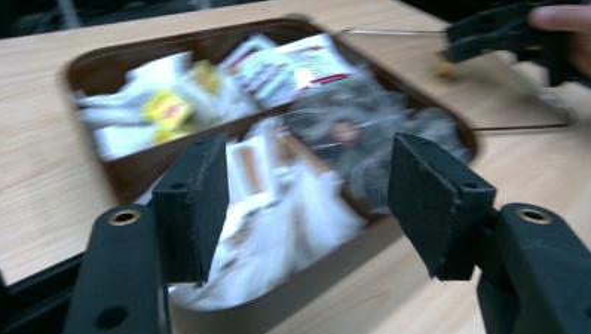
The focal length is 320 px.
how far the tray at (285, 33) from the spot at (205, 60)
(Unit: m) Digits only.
0.098

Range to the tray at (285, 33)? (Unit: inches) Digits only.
14.3

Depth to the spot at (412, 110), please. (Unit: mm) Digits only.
288

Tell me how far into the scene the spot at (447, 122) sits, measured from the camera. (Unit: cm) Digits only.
26.3

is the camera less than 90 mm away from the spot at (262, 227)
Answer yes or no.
No

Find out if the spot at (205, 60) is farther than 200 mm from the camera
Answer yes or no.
Yes

